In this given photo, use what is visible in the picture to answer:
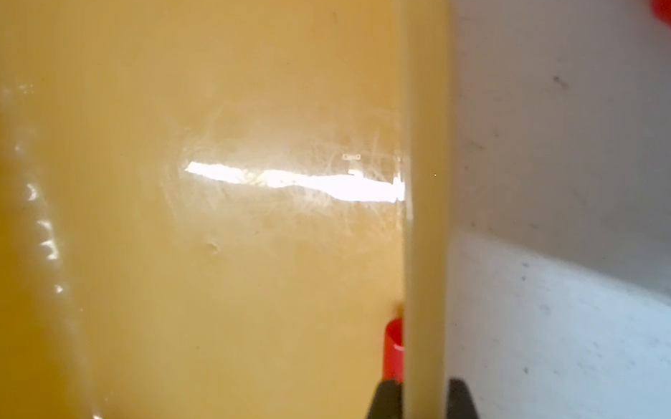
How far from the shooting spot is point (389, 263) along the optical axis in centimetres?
13.3

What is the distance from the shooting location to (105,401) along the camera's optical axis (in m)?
0.212

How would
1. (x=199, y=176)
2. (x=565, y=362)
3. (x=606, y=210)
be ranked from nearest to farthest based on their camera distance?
(x=606, y=210) → (x=565, y=362) → (x=199, y=176)

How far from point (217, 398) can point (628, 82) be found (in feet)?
0.537

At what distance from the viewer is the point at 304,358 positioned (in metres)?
0.161

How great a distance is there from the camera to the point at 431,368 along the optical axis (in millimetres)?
68

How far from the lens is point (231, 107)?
13.2 centimetres

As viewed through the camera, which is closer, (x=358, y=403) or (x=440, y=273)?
(x=440, y=273)

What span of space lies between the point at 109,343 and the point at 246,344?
2.38 inches

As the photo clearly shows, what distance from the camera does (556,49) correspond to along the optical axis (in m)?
0.093

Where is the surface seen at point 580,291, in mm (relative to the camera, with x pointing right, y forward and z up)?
(60, 115, -19)

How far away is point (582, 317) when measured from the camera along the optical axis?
117mm

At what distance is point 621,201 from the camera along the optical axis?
10.0cm

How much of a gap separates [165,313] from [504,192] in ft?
0.403

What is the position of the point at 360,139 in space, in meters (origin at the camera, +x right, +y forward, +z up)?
(0.007, 0.120, 0.017)

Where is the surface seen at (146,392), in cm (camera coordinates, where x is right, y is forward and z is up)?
(-6.8, 20.3, -6.1)

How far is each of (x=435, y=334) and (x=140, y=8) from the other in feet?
0.370

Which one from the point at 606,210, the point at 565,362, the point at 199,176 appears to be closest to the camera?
the point at 606,210

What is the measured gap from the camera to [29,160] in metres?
0.170

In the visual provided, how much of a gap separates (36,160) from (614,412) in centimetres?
18.5

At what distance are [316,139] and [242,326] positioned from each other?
7.0 cm

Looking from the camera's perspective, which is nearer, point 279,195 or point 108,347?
point 279,195

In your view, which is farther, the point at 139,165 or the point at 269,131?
the point at 139,165
